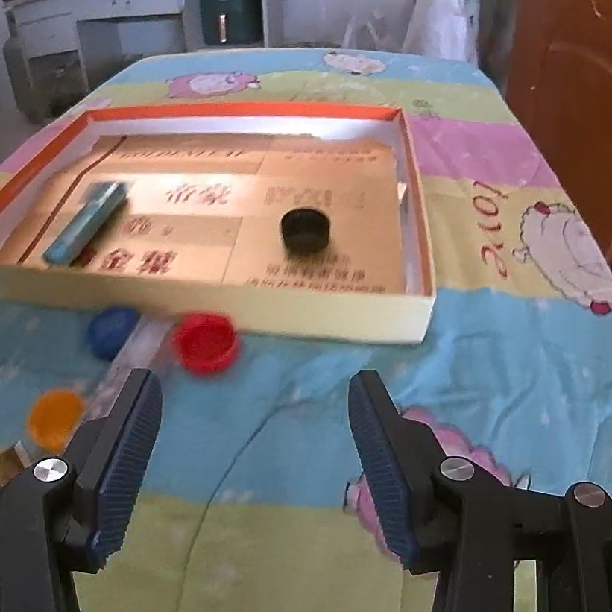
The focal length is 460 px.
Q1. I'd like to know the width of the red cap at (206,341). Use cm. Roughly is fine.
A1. About 3 centimetres

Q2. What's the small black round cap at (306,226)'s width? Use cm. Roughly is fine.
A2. About 3 centimetres

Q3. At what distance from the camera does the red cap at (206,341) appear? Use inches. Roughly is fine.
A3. About 9 inches

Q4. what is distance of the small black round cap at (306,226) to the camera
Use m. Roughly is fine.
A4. About 0.27 metres

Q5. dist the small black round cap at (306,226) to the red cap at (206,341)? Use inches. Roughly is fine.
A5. About 4 inches

